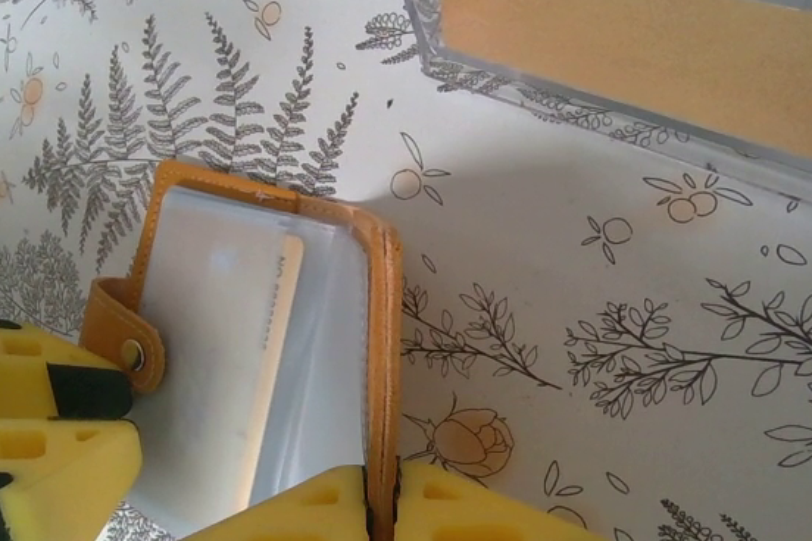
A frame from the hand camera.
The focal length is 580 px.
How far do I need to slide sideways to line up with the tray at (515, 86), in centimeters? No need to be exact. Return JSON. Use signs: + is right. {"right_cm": 3}
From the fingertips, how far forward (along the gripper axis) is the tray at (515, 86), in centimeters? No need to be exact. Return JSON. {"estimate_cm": 7}
